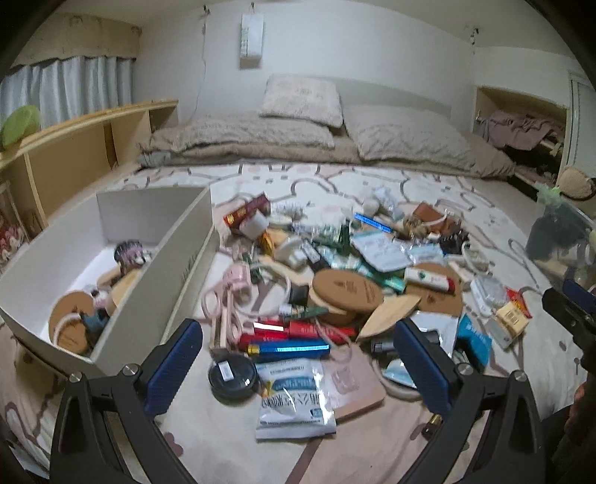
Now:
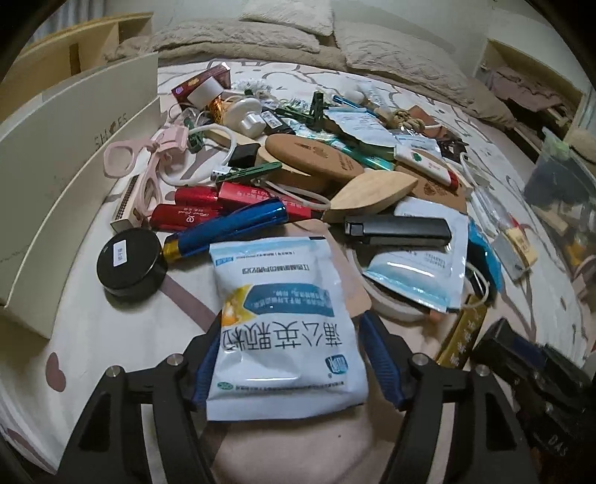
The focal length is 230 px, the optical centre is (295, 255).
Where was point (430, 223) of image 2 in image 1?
[427, 335]
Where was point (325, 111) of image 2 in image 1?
[351, 238]
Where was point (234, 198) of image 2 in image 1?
[299, 334]
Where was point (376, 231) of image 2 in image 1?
[391, 347]
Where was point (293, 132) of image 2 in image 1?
[329, 266]
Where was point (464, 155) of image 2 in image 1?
[465, 244]
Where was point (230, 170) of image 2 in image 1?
[291, 309]
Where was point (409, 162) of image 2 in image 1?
[415, 281]
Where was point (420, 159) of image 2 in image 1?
[424, 276]
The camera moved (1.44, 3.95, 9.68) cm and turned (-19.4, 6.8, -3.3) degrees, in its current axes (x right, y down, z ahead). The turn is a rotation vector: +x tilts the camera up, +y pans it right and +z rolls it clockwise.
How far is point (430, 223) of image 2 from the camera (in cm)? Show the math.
Match in image 1: (427, 335)
Lens distortion: too large to triangulate
Depth by eye ≈ 13.9 cm
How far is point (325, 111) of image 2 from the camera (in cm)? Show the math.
Match in image 1: (351, 238)
Lens distortion: too large to triangulate
Depth by eye ≈ 25.6 cm
